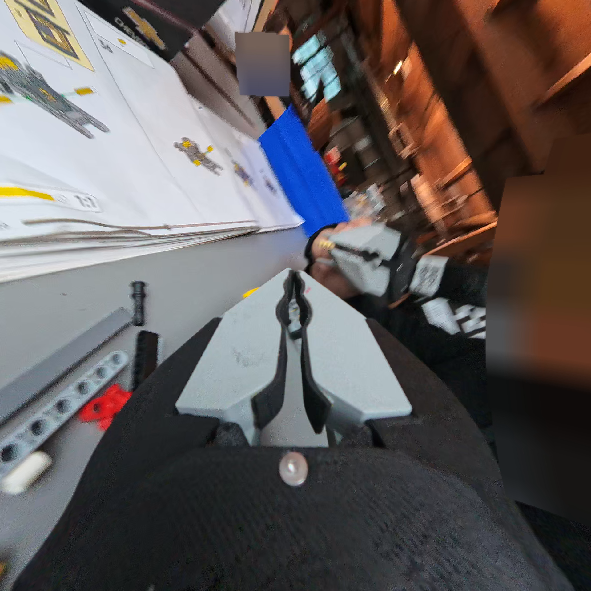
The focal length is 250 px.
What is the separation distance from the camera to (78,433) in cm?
9.3

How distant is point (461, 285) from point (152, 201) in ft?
0.915

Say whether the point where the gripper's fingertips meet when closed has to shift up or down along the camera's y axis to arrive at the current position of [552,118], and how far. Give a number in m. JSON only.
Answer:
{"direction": "up", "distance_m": 2.122}

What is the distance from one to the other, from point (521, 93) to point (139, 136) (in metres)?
4.754

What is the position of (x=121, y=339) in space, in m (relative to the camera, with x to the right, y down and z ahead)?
(-0.084, 0.021, 0.120)

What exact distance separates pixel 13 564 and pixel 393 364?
122 millimetres

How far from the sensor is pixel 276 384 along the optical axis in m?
0.071

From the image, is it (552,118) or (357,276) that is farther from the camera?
(552,118)

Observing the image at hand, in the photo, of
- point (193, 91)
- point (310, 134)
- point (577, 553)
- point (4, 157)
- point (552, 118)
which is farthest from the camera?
point (552, 118)

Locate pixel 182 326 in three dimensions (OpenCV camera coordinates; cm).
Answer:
(-7.1, 2.0, 15.5)

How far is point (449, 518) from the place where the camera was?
4.3 cm

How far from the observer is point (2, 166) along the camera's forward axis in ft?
0.334

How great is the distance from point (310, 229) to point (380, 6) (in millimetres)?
7258

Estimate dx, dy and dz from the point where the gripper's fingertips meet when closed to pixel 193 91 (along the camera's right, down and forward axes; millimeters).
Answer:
(-145, -276, 201)

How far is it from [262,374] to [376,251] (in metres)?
0.176

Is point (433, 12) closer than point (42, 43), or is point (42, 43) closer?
point (42, 43)

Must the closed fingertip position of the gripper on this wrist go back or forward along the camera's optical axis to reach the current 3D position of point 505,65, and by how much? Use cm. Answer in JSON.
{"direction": "forward", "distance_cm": 293.8}

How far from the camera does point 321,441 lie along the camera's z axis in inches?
9.51

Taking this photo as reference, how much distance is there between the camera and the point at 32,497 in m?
0.077

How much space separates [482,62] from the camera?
330.8cm

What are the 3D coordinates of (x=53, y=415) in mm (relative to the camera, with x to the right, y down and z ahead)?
(-81, 40, 83)

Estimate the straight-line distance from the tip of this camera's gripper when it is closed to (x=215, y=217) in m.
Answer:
0.121

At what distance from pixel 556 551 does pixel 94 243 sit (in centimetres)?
45.1

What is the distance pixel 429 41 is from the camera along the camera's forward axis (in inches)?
150.53

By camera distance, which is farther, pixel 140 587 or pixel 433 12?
pixel 433 12

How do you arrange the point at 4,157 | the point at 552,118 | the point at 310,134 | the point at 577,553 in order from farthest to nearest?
1. the point at 552,118
2. the point at 310,134
3. the point at 577,553
4. the point at 4,157

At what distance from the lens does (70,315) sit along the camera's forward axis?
0.106 meters
